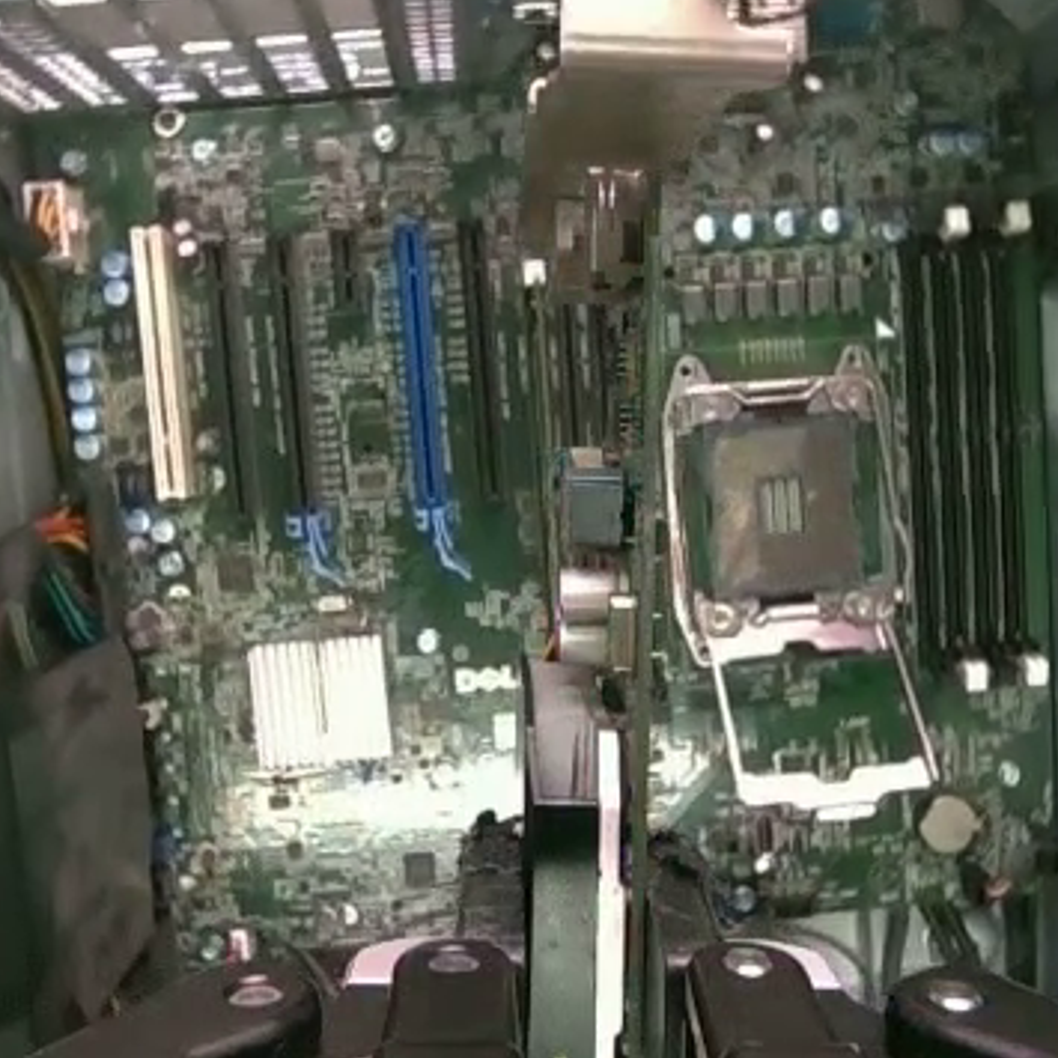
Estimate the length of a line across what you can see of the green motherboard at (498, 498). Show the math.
Actual span ≈ 30.3 cm
Endpoints: (129, 543), (1037, 433)
Apparent span = √((1037 − 129)² + (543 − 433)²) = 915 px
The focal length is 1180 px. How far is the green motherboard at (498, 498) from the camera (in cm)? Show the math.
Depth = focal length × actual span ÷ apparent span = 1180 × 30.3 ÷ 915 = 39.1 cm
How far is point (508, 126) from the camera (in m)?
0.38
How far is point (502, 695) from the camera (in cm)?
39.5
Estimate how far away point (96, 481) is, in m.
0.38
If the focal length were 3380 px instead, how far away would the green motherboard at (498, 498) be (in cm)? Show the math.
Depth = focal length × actual span ÷ apparent span = 3380 × 30.3 ÷ 915 = 111.9 cm
